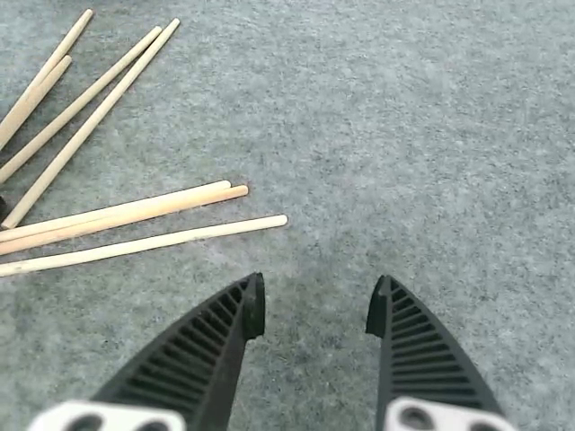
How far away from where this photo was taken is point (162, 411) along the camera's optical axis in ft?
0.246

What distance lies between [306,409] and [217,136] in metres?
0.142

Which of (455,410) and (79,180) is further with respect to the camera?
(79,180)

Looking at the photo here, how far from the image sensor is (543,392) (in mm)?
170

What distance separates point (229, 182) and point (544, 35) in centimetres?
26.7

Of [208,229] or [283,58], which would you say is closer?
[208,229]

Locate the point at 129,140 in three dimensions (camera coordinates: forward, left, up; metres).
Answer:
(0.217, 0.082, 0.038)

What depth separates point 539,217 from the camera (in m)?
0.217

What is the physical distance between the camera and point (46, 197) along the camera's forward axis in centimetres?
19.6

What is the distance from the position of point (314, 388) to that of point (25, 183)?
165mm

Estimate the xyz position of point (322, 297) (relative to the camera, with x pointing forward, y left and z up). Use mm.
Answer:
(183, -17, -38)

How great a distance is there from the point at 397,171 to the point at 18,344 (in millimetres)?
194

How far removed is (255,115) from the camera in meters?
0.235

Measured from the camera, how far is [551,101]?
0.266 metres

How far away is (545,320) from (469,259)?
0.136 feet

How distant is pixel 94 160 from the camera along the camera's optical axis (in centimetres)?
20.9

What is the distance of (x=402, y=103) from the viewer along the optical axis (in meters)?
0.252

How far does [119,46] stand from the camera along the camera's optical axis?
0.254 metres

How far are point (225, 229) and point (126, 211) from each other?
0.047 metres

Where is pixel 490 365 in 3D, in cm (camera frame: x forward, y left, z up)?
(17.5, -8.8, -6.5)

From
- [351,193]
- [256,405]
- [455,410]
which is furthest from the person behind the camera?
[351,193]

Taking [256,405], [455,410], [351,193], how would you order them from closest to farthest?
1. [455,410]
2. [256,405]
3. [351,193]

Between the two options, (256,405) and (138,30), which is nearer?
(256,405)
